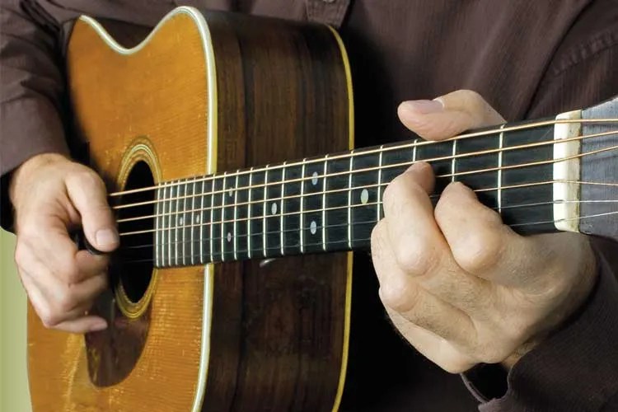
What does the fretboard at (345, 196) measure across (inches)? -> 2.0 inches.
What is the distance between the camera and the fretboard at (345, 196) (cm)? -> 61.2 centimetres.
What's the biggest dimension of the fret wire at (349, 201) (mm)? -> 49 millimetres.
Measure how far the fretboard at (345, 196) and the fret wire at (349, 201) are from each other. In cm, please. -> 0.4 centimetres.
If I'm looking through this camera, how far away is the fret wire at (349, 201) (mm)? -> 609 millimetres.
